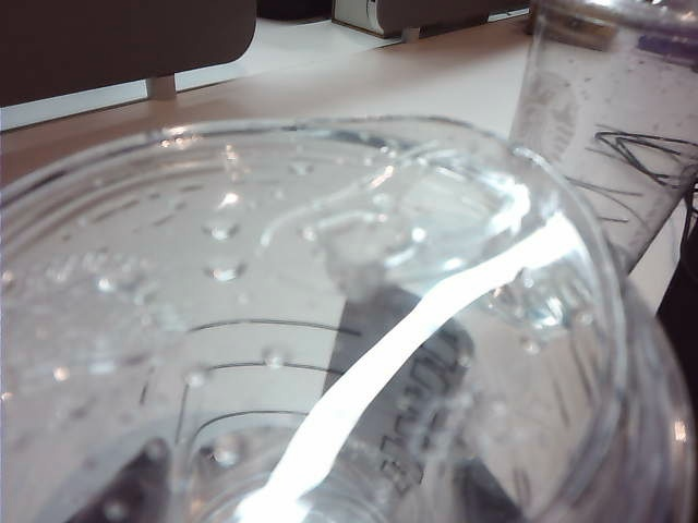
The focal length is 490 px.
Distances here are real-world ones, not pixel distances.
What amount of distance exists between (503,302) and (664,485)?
0.109 meters

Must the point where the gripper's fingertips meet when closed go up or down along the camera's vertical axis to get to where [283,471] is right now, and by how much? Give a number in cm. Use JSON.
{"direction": "down", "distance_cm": 3.8}

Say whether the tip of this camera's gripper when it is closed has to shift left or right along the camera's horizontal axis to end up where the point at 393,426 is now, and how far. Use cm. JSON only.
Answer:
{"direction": "right", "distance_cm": 2.4}

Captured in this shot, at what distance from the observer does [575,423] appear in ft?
0.725

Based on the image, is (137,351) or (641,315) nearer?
(137,351)

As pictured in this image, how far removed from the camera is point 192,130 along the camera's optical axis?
396 mm

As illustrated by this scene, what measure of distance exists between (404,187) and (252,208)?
11.4 cm

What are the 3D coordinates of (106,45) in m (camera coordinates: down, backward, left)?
(-0.161, -0.367, 0.186)

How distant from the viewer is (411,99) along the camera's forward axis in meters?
0.518

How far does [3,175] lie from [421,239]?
0.891 ft

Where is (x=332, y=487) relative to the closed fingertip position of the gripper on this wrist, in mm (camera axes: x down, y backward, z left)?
(43, -85, 0)

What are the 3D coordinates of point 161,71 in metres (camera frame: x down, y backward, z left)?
(-0.159, -0.414, 0.163)

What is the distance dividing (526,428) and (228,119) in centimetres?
33.7

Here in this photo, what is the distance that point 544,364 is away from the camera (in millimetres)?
247

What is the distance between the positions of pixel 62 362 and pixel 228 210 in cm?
14.4

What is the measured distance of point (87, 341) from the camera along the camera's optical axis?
22.7 cm

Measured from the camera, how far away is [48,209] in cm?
30.2

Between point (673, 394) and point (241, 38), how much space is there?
1.434 feet

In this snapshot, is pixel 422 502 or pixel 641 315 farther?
pixel 641 315

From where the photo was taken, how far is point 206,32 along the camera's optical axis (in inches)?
16.91

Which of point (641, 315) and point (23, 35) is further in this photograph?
point (23, 35)

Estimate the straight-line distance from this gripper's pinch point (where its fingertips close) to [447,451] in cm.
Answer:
11.7

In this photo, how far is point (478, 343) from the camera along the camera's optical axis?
25.3 centimetres

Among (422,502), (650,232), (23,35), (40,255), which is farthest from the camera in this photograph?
(23,35)

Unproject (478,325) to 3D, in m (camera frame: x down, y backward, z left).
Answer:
(0.033, -0.262, -0.063)

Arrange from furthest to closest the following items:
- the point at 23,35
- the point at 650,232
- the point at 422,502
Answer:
the point at 23,35, the point at 650,232, the point at 422,502

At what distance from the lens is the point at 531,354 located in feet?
0.821
